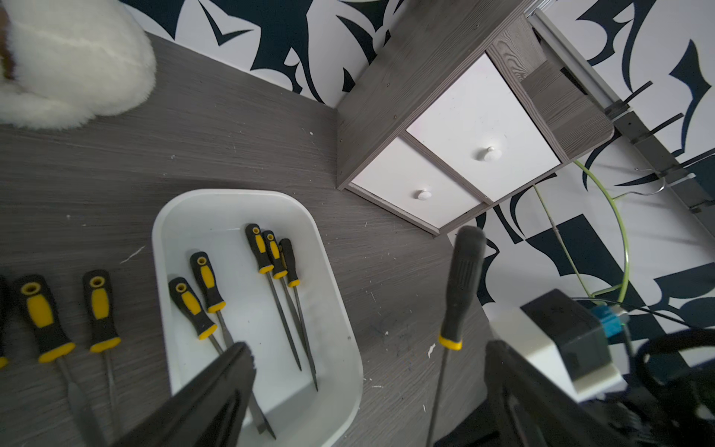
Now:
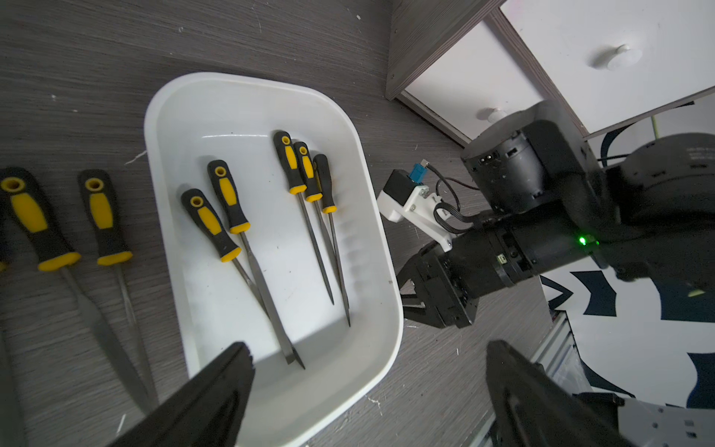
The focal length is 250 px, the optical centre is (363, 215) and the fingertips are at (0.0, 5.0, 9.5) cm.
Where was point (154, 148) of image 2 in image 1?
[159, 249]
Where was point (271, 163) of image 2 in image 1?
[243, 250]
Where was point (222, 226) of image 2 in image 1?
[201, 306]
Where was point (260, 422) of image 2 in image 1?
out of view
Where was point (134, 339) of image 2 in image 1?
[114, 423]
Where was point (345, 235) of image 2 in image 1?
[308, 304]
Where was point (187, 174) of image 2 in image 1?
[174, 265]
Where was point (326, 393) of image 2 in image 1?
out of view
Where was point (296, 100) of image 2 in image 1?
[265, 200]
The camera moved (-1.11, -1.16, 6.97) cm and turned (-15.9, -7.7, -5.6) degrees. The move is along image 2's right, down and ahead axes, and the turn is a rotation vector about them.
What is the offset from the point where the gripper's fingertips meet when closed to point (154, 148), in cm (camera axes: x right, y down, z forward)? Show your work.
Same point in image 1: (159, 249)
Lens distortion: small
Without the rotation = (159, 249) rotated by (15.9, 7.7, 5.6) degrees = (209, 162)
Disparity in x = 209 - 154 = 55 px
Pixels from centre = 209 - 363 = -154 px
Depth = (focal length × move right - pixels from centre × move ahead) / disparity = (250 × (-1.11) - (-154) × 6.97) / 55 = (-277.5 - (-1073.38)) / 55 = 795.88 / 55 = 14.5 cm
Right of the camera ≈ -12.2 cm
Down from the camera ≈ -3.6 cm
From the fingertips = (right, down, depth) - fingertips = (-12.2, -3.6, 14.5) - (0.0, 5.0, 9.5) = (-12.2, -8.6, 5.0) cm
Between the fingers? no
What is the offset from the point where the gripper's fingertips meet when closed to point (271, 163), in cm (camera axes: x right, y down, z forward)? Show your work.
Same point in image 1: (243, 250)
Lens distortion: small
Without the rotation = (243, 250) rotated by (15.9, 7.7, 5.6) degrees = (282, 170)
Disparity in x = 282 - 271 = 11 px
Pixels from centre = 282 - 363 = -81 px
Depth = (focal length × move right - pixels from centre × move ahead) / disparity = (250 × (-1.11) - (-81) × 6.97) / 11 = (-277.5 - (-564.57)) / 11 = 287.07 / 11 = 26.1 cm
Right of the camera ≈ -9.7 cm
Down from the camera ≈ -5.1 cm
From the fingertips = (right, down, depth) - fingertips = (-9.7, -5.1, 26.1) - (0.0, 5.0, 9.5) = (-9.7, -10.1, 16.6) cm
Between the fingers? no
